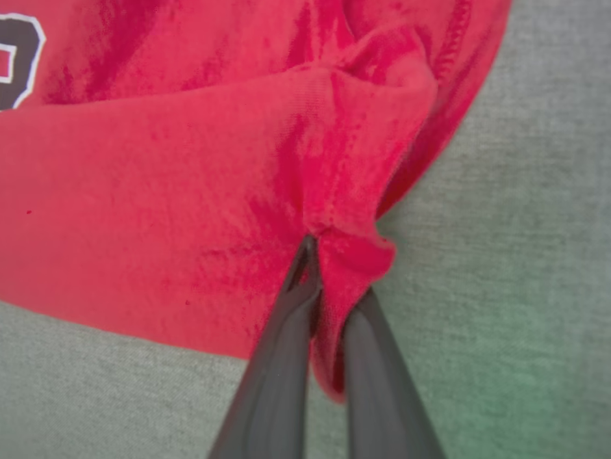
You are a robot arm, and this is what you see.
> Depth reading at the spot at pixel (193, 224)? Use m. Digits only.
0.106
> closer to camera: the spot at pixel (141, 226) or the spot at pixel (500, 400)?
spot at pixel (500, 400)
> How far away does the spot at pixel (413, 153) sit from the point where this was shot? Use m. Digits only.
0.086
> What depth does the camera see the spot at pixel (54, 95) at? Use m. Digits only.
0.121
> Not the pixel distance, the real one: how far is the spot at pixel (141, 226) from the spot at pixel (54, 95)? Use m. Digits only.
0.064
